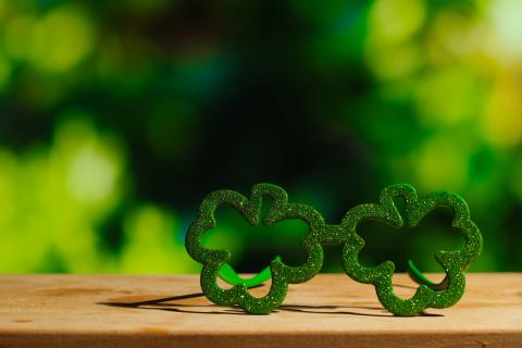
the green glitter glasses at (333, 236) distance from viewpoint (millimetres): 650
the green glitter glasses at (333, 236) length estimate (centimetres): 15
